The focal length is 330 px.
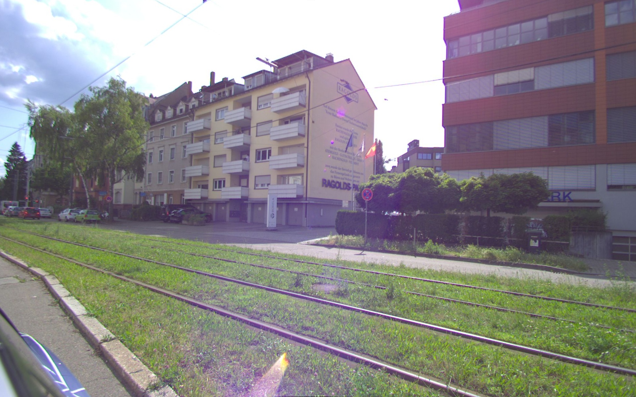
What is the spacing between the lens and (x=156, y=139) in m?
50.1

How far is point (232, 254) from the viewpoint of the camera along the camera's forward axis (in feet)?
36.6

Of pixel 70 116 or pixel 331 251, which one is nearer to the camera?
pixel 331 251

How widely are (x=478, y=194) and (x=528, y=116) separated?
17.7 meters

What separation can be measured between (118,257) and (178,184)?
1501 inches

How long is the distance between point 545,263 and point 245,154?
3228 centimetres

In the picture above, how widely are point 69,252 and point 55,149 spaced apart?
35653 mm

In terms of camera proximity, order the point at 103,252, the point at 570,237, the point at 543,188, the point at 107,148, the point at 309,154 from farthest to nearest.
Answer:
1. the point at 107,148
2. the point at 309,154
3. the point at 543,188
4. the point at 570,237
5. the point at 103,252

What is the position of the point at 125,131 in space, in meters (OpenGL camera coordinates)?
(-22.14, 7.50, -38.93)

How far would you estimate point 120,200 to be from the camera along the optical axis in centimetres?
5303

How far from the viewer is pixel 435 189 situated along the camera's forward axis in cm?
1773

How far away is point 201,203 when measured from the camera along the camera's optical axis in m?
40.6

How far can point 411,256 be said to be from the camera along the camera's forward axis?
555 inches

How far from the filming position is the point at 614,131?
2536 centimetres

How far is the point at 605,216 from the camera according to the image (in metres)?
23.6

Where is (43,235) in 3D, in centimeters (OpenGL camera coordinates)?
(-1370, -190, -1680)

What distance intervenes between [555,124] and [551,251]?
59.3ft

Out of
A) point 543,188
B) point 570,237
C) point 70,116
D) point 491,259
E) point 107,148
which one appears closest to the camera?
point 491,259

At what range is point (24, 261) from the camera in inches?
325

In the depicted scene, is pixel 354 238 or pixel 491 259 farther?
pixel 354 238

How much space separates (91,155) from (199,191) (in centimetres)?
1171

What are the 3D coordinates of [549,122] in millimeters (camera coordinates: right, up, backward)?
(19820, 6084, -27663)
